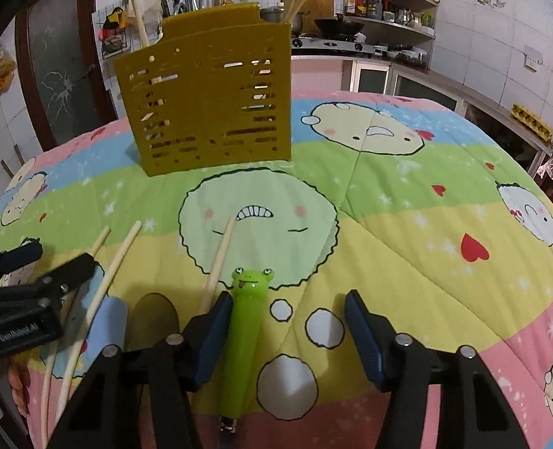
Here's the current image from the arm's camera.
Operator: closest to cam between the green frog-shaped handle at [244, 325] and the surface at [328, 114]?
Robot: green frog-shaped handle at [244, 325]
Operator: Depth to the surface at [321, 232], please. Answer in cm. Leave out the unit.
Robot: 15.3
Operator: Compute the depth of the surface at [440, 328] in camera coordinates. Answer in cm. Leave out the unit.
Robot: 9.8
